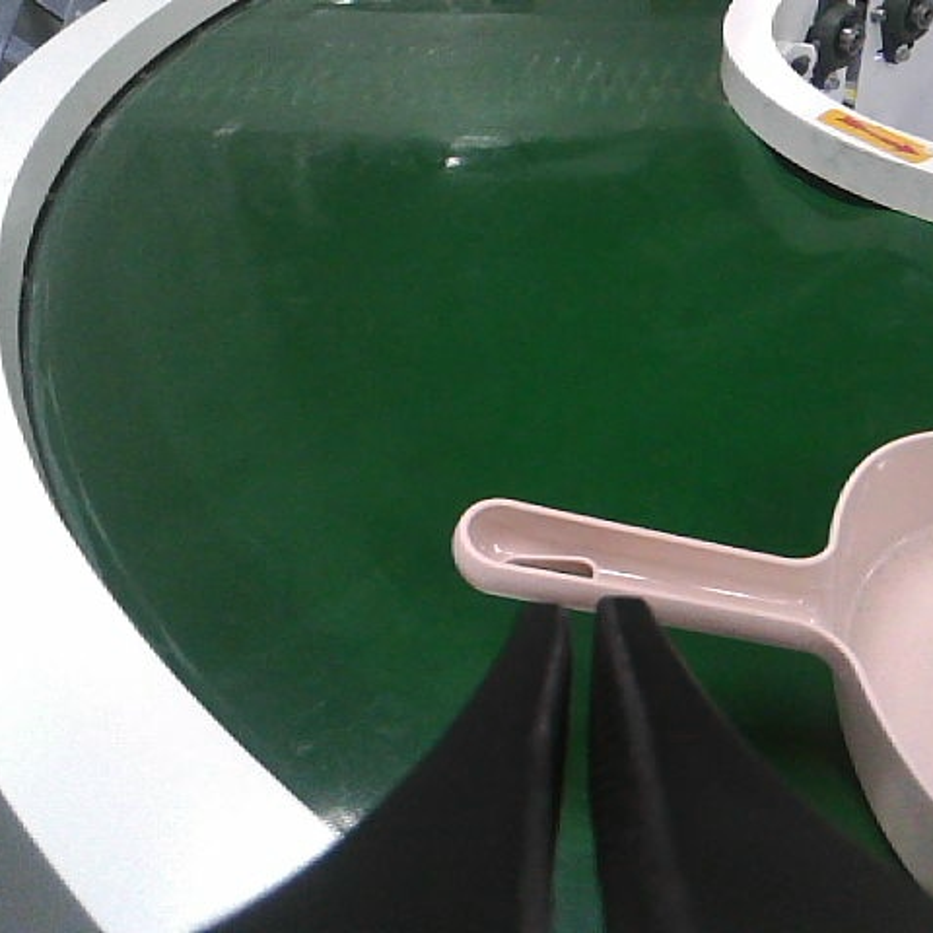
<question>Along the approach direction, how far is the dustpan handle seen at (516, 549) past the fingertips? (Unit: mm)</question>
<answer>~163 mm.</answer>
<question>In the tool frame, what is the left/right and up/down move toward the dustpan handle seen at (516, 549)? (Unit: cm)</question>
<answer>Left: 1.8 cm, down: 7.5 cm.</answer>
